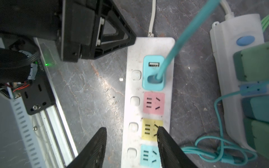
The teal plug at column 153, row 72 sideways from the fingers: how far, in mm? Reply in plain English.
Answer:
To be in line with the teal plug at column 153, row 72, the fingertips should slide 27 millimeters right.
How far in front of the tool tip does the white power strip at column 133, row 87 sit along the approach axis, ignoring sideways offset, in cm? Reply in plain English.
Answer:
Depth-wise, along the approach, the white power strip at column 133, row 87 lies in front of the fingers by 7.7 centimeters.
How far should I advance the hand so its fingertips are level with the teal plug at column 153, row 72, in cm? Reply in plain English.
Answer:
For the fingertips to be even with the teal plug at column 153, row 72, the arm must advance 4.1 centimeters.
